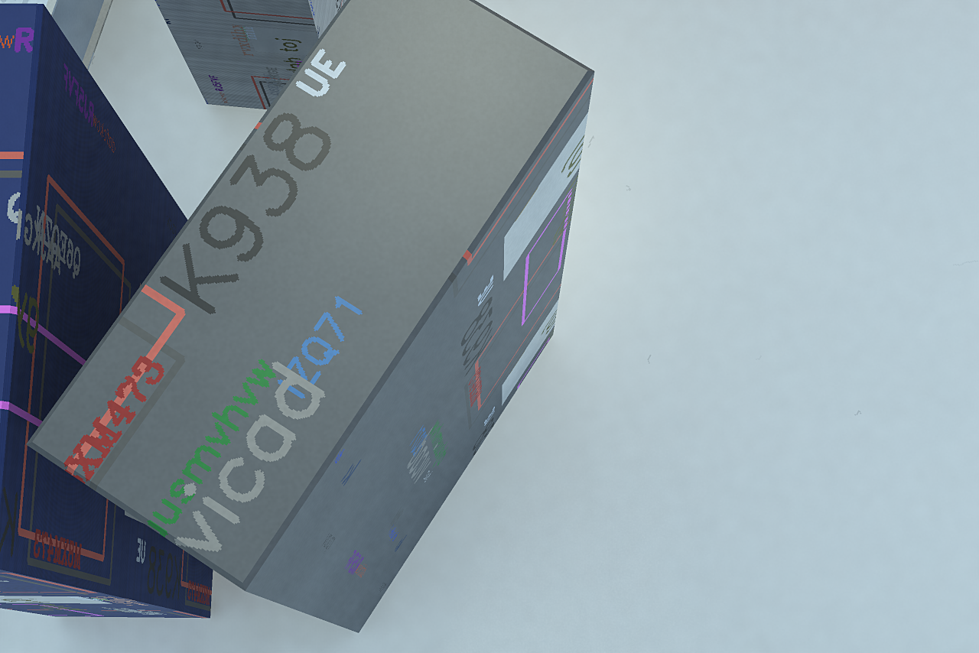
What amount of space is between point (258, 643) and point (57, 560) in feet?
0.453

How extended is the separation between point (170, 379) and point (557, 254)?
4.52 inches

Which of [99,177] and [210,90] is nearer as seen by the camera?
[99,177]

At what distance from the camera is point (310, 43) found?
36.4 centimetres

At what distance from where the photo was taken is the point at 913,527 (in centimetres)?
38.5

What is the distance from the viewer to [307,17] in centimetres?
35.0

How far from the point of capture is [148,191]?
30.9 centimetres

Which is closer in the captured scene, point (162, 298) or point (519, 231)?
point (162, 298)

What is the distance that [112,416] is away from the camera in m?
0.213

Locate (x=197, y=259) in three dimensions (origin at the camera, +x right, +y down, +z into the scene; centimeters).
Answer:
(-4.3, -1.0, 21.9)

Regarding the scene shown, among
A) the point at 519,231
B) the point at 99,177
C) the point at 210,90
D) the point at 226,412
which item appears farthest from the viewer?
the point at 210,90

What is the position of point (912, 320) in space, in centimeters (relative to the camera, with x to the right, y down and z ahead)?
(11.2, -0.2, 39.7)

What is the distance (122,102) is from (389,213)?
216 mm

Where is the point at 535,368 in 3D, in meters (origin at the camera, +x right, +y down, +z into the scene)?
(0.012, 0.011, 0.395)

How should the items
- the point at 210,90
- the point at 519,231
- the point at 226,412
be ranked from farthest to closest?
the point at 210,90 > the point at 519,231 > the point at 226,412

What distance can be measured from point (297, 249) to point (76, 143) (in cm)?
6.0

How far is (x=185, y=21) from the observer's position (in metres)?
0.359

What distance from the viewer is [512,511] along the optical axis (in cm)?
38.6

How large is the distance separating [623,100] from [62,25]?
15.1 cm

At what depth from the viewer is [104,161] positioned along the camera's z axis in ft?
0.901

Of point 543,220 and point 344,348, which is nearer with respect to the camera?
point 344,348

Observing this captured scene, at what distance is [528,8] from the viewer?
419 mm

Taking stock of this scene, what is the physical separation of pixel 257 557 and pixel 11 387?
4.8 centimetres
